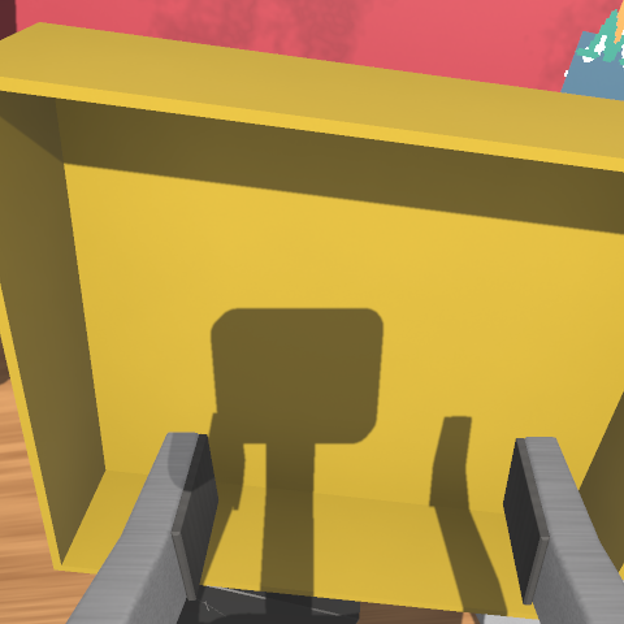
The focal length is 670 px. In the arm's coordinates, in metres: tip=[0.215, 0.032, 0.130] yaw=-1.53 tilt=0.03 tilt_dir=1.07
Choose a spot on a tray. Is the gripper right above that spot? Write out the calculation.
Tray: pixel (362, 298)
Going straight down, the gripper lands at: (368, 311)
Gap right in the picture ≈ -0.002 m
Gap up in the picture ≈ 0.004 m
Picture right, in the arm's axes = (cos(yaw), sin(yaw)) = (cos(-1.53), sin(-1.53)) = (0.041, -0.999)
Picture up, in the arm's axes = (-sin(yaw), cos(yaw)) = (0.999, 0.041)
Move = gap right × picture right + gap up × picture up = -0.002 × (0.041, -0.999) + 0.004 × (0.999, 0.041) = (0.004, 0.002) m
Target = tip + move = (0.215, 0.032) + (0.004, 0.002) = (0.219, 0.034) m
Length of the move = √(0.004² + 0.002²) = 0.004 m
Lined up (within 0.02 m)? 0.004 < 0.02, so yes
